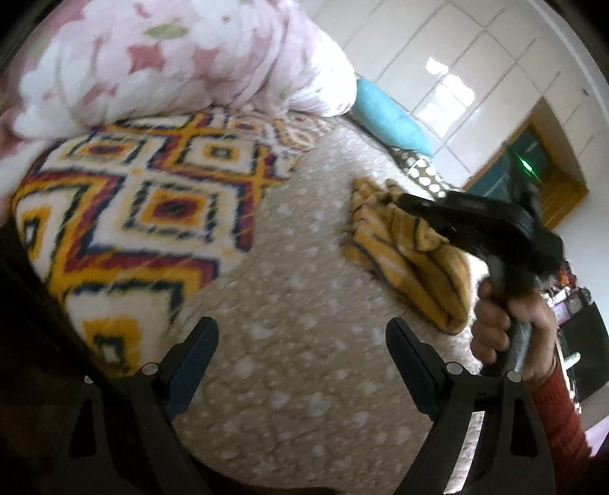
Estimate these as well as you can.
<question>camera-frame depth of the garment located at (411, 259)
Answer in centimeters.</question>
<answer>The depth is 26.3 cm.</answer>
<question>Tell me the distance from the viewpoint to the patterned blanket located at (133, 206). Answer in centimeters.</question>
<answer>That's 15.5 cm.</answer>
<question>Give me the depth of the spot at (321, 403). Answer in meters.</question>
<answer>Roughly 0.138 m.</answer>
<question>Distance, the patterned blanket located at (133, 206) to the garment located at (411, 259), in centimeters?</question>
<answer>Straight line: 29.6 cm.</answer>
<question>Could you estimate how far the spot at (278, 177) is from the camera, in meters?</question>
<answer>Approximately 0.300 m.</answer>
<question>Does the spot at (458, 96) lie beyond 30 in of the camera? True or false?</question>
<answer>true</answer>
